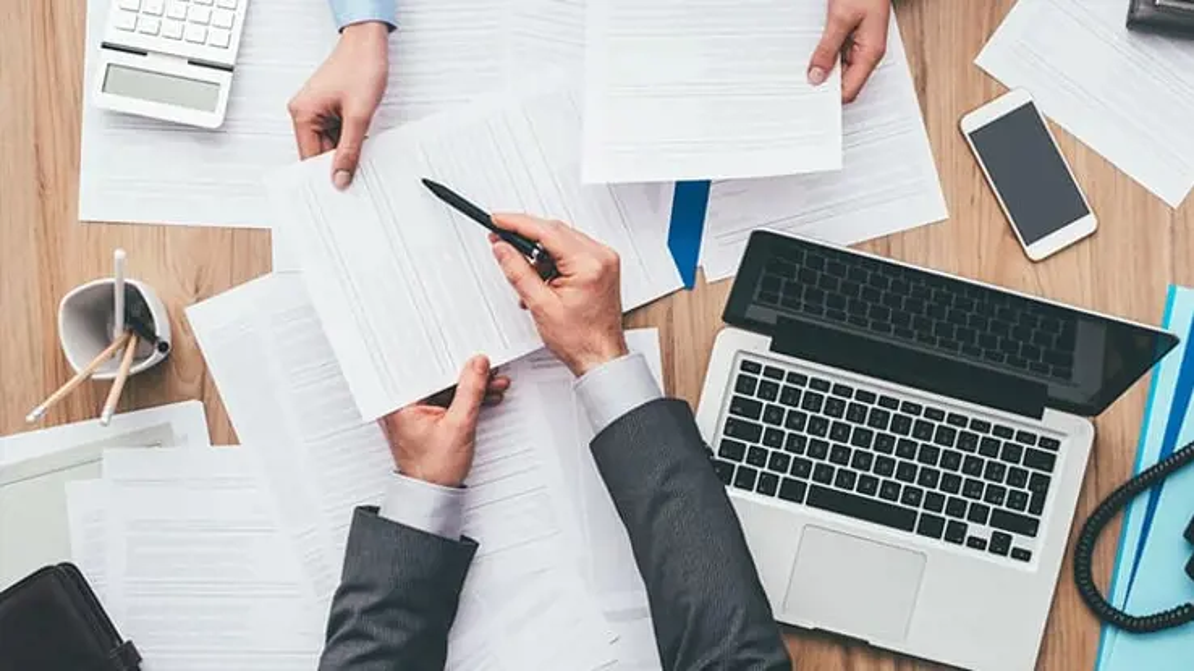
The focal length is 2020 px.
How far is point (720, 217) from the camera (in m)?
1.684
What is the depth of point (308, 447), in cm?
168.5
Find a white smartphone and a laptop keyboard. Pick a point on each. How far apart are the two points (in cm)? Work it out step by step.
White smartphone: pixel (1028, 175), depth ~ 167.8 cm
Laptop keyboard: pixel (885, 458), depth ~ 164.9 cm
Offset in the image plane ~ 26.3 cm
Depth offset = 167.8 - 164.9 = 2.9 cm
Straight-line distance = sqrt(offset in the image plane**2 + depth offset**2) = sqrt(26.3**2 + 2.9**2) = 26.5 cm
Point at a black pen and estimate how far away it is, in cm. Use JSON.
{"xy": [502, 233], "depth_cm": 162.0}
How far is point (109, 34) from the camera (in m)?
1.688
